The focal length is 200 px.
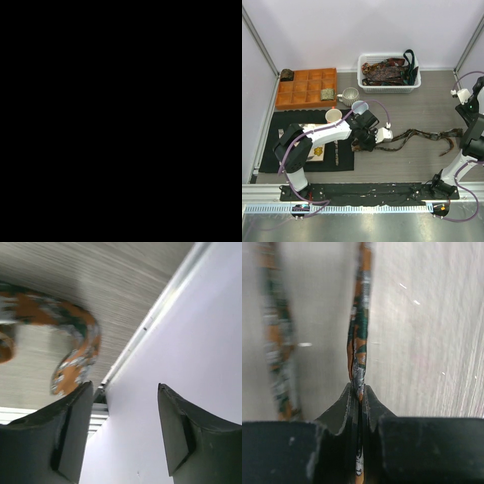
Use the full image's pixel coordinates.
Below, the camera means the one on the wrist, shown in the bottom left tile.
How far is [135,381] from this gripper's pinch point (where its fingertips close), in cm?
18.9

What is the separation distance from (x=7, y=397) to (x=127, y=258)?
0.904 feet

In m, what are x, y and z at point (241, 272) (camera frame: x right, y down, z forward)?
(0.116, -0.088, 0.185)

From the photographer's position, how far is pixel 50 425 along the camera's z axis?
7.0cm

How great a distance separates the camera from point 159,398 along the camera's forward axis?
137 mm

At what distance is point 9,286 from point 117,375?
0.789 feet

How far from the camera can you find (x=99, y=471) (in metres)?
0.420

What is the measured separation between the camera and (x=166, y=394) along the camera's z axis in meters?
0.114

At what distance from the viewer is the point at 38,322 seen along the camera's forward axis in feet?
0.540

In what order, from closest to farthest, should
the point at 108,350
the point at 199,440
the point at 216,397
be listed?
the point at 199,440
the point at 216,397
the point at 108,350

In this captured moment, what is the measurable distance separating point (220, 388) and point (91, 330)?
150 mm

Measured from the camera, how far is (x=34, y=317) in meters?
0.164

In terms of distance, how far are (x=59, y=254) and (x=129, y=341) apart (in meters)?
0.135

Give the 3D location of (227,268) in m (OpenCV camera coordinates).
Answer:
(0.110, -0.097, 0.197)

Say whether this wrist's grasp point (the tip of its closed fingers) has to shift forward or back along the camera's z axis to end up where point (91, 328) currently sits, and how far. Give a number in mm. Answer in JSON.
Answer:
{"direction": "forward", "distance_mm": 74}

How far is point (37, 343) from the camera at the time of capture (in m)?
0.245

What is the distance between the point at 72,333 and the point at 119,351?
102 millimetres

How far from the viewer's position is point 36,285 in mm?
189

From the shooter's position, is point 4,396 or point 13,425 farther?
point 4,396

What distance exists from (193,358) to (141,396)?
0.121 m

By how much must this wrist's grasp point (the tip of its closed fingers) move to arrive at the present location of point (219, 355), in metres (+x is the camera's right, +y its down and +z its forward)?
(0.098, -0.025, 0.047)

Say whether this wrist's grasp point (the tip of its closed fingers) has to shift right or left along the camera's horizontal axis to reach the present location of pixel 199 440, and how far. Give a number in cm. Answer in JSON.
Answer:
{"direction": "right", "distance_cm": 2.2}

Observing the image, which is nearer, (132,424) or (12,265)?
(12,265)

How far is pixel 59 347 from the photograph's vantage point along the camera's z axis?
0.255 meters

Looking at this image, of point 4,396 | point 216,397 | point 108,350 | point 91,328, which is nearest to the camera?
point 216,397

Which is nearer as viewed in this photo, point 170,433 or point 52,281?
point 170,433

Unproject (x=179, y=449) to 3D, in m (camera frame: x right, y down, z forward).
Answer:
(0.026, 0.038, 0.085)
